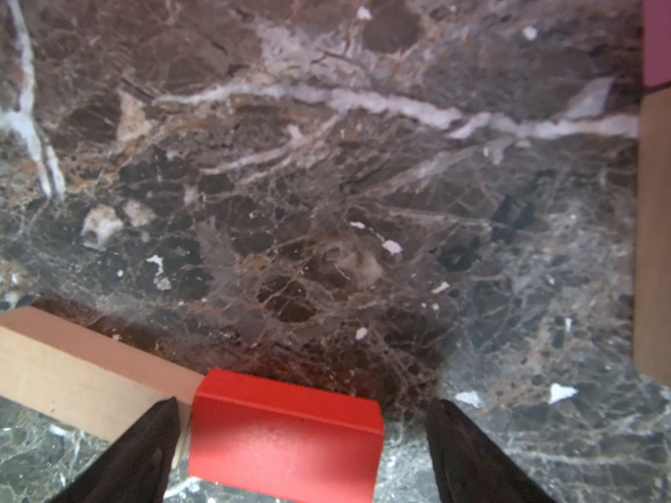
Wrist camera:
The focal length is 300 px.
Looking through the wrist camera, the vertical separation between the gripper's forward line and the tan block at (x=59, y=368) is 0.9 cm up.
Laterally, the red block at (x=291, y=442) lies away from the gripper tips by 0.3 cm left.
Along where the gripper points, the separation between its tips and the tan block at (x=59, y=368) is 0.8 cm.
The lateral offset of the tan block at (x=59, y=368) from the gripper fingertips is 8.0 cm left.
